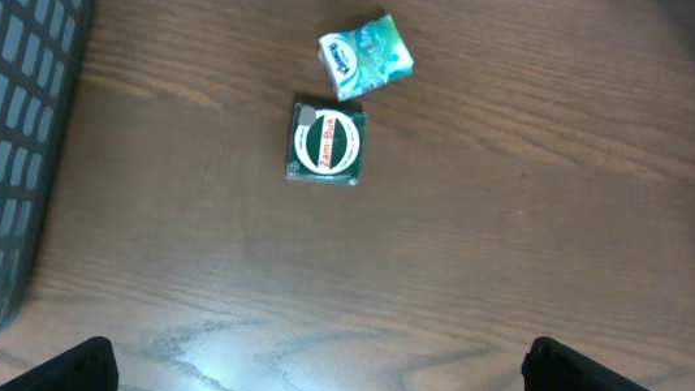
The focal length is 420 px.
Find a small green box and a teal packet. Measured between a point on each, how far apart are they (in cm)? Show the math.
Small green box: pixel (329, 128), depth: about 36.3 cm
Teal packet: pixel (367, 60), depth: about 35.9 cm
Offset across the image: about 6.5 cm
Depth offset = 36.3 - 35.9 = 0.4 cm
Distance = sqrt(offset across the image^2 + depth offset^2) = sqrt(6.5^2 + 0.4^2) = 6.5 cm
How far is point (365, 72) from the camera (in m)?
0.358
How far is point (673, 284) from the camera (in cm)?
40.9
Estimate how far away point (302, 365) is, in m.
0.371
